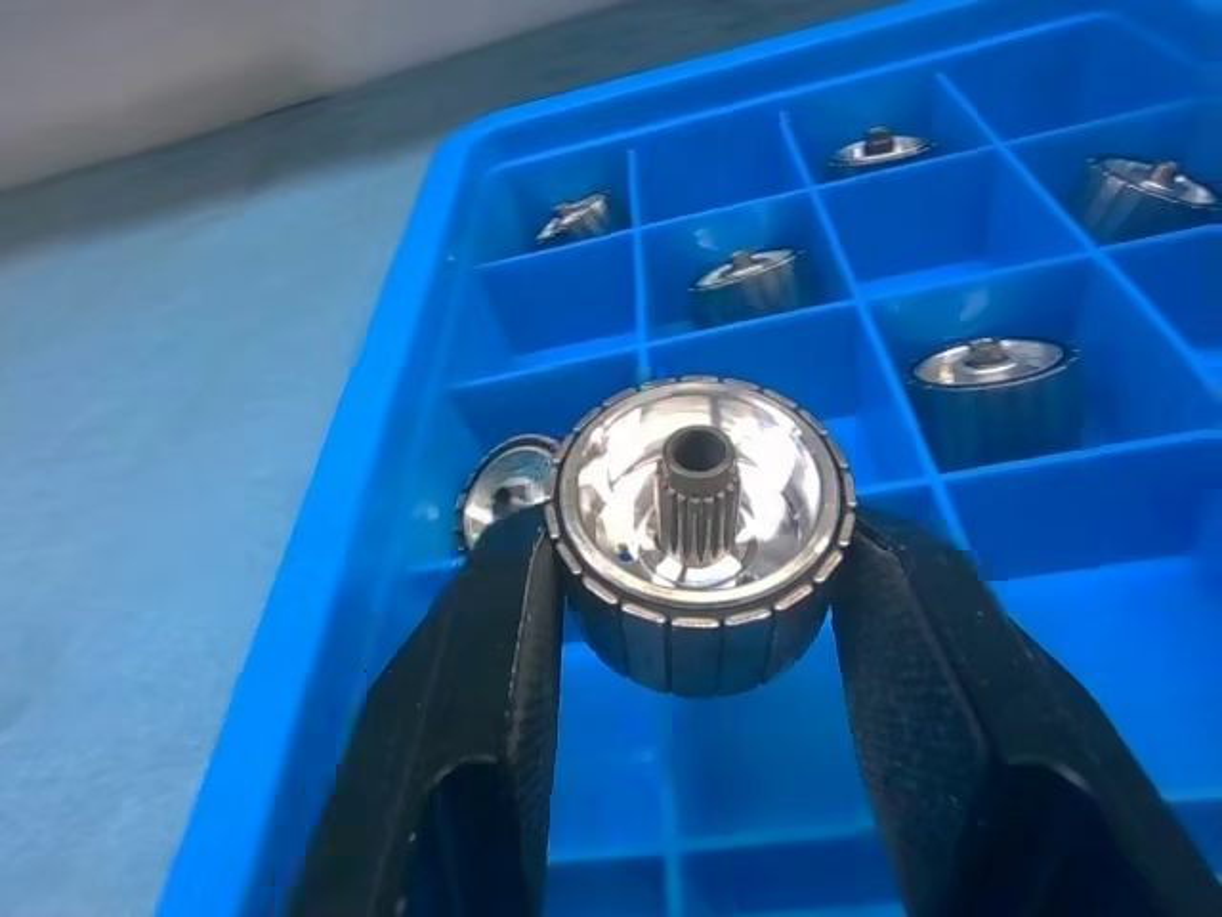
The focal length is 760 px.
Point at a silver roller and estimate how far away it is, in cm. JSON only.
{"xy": [701, 511], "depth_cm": 8.7}
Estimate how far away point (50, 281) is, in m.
0.41
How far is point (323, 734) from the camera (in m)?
0.12
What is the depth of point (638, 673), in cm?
9.6
